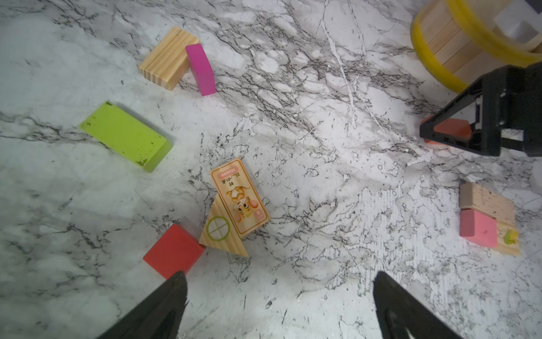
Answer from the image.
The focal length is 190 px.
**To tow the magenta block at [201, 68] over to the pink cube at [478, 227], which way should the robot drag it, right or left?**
Right

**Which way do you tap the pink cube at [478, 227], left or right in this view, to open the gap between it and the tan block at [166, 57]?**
Right

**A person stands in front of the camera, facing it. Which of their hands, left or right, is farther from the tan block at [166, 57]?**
Left

